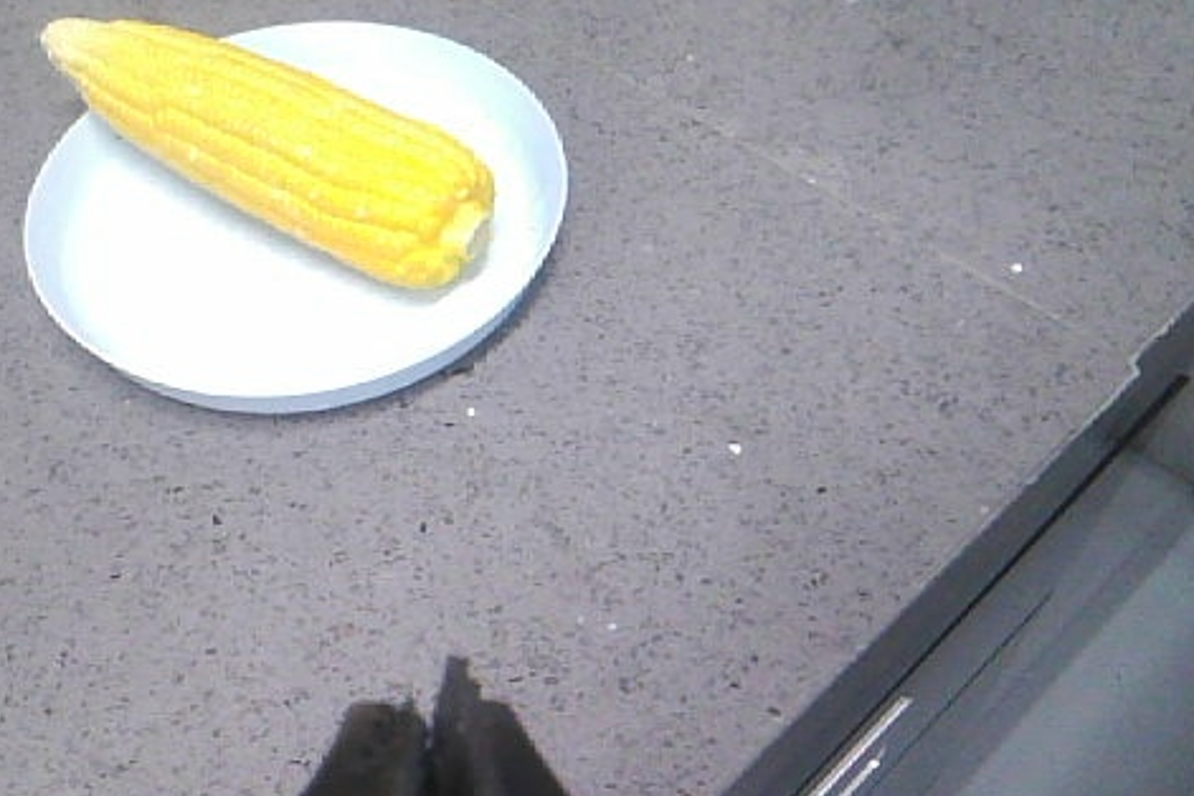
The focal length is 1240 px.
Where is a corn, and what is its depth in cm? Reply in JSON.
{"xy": [280, 145], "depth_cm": 39.2}
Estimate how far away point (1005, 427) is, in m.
0.365
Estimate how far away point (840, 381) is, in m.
0.380
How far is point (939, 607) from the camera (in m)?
0.356
